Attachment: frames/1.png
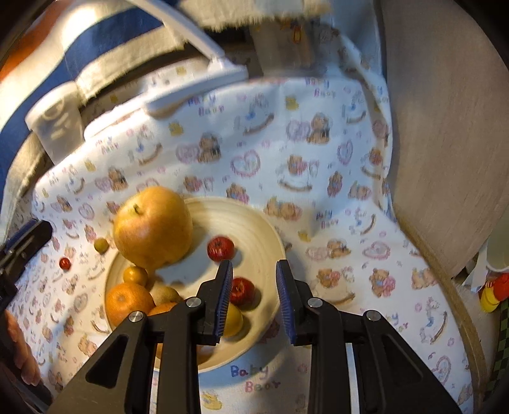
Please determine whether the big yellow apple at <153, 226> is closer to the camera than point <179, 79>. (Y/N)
Y.
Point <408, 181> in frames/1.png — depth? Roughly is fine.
193 millimetres.
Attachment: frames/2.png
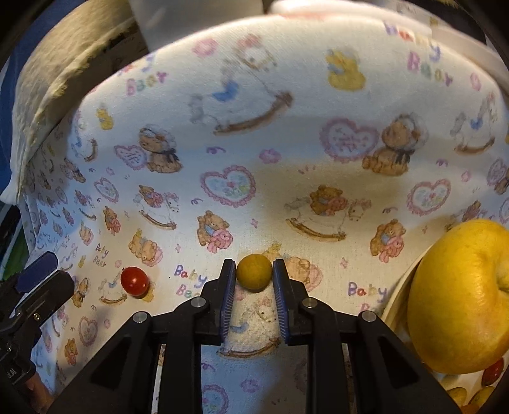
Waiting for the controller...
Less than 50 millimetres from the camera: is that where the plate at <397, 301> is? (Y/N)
N.
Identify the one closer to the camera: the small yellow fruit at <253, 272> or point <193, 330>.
Point <193, 330>.
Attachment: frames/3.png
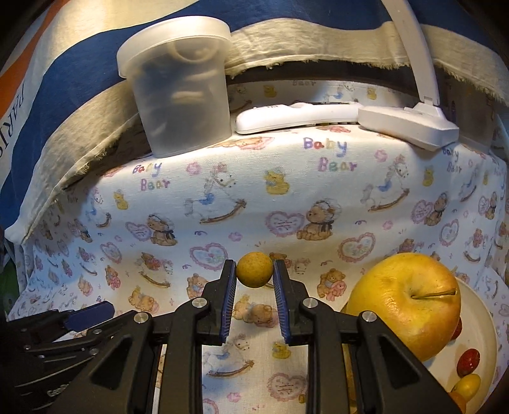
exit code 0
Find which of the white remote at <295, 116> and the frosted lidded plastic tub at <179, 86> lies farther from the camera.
The white remote.
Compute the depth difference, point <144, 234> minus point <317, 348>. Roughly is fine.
109 millimetres.
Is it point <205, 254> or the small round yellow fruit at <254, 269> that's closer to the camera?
The small round yellow fruit at <254, 269>.
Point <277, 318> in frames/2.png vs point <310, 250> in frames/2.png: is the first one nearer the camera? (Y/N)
Y.
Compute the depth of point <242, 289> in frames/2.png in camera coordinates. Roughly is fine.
130 millimetres.
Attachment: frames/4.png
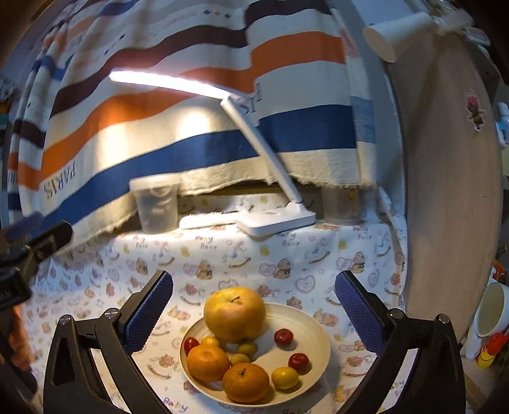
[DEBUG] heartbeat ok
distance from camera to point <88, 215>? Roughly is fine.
281 millimetres.
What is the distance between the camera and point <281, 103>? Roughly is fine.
266 millimetres.
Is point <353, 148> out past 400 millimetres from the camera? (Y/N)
N.
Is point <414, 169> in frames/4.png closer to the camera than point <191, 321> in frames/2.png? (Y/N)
N.
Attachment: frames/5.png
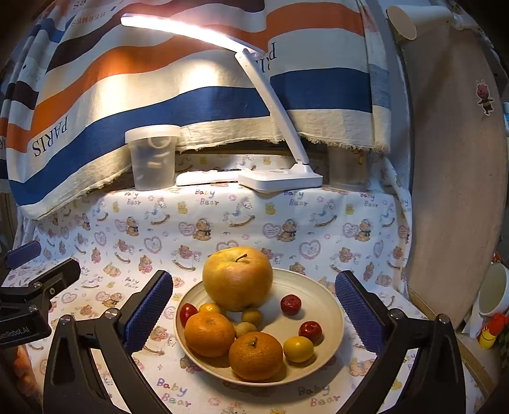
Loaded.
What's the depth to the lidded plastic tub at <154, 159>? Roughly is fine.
283 millimetres.
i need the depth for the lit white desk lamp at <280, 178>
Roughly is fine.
275 millimetres.
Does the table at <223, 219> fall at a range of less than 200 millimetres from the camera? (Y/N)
N.
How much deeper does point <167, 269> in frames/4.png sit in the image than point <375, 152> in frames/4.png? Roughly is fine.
110 millimetres.
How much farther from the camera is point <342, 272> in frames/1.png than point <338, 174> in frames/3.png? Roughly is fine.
57 millimetres.
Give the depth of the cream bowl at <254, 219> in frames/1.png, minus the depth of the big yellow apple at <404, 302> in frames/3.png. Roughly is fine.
130 millimetres.
